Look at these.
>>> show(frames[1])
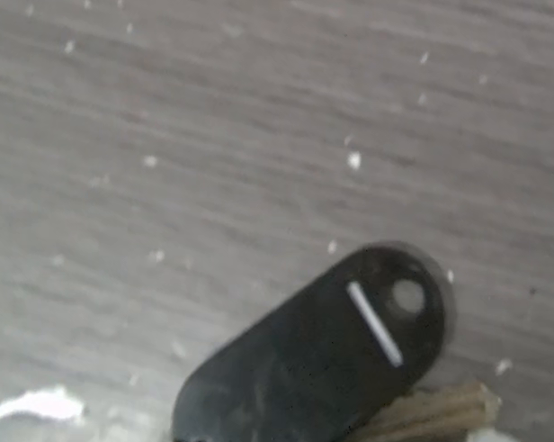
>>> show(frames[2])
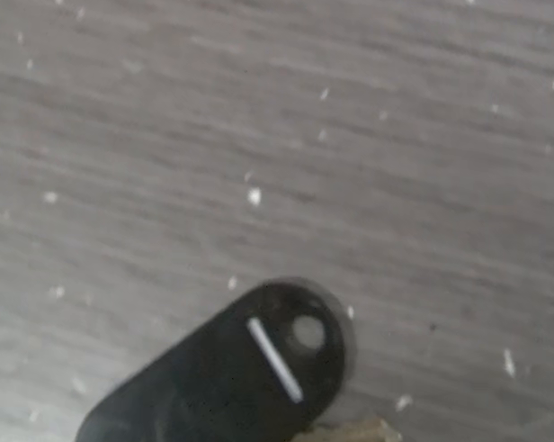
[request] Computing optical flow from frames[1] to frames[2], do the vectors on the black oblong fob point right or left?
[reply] Left
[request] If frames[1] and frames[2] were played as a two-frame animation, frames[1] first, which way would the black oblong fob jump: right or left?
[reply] Left
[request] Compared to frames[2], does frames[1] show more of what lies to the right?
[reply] No
